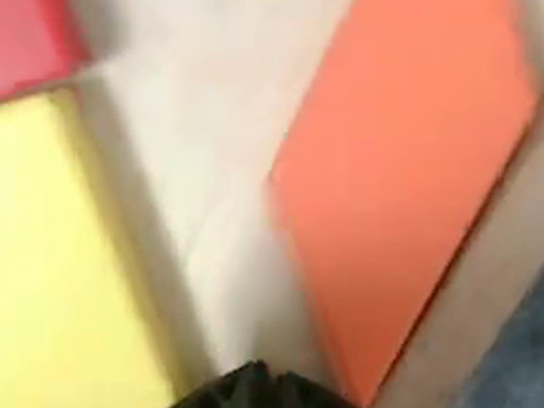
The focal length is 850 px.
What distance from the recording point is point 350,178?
10.9 centimetres

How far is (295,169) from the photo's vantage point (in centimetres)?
10.9

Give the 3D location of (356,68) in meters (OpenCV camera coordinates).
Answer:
(0.010, -0.017, 0.106)

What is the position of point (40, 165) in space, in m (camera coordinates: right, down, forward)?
(-0.029, -0.005, 0.109)

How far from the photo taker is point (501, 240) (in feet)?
0.350

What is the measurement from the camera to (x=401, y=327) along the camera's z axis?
0.113 m

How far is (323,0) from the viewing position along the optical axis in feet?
0.349

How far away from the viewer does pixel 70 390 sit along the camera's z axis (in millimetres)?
118

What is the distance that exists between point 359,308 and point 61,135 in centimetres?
4.4

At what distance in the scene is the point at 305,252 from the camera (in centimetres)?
11.2

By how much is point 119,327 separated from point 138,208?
0.053 feet

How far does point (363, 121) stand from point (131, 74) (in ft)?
0.098

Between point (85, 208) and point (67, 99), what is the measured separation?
1.4 centimetres

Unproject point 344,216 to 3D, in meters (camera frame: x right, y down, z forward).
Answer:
(0.009, 0.002, 0.110)

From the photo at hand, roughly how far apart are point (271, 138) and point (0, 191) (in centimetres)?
3.5

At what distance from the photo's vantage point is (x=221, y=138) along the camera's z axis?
0.112m

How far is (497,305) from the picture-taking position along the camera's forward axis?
10.9 centimetres
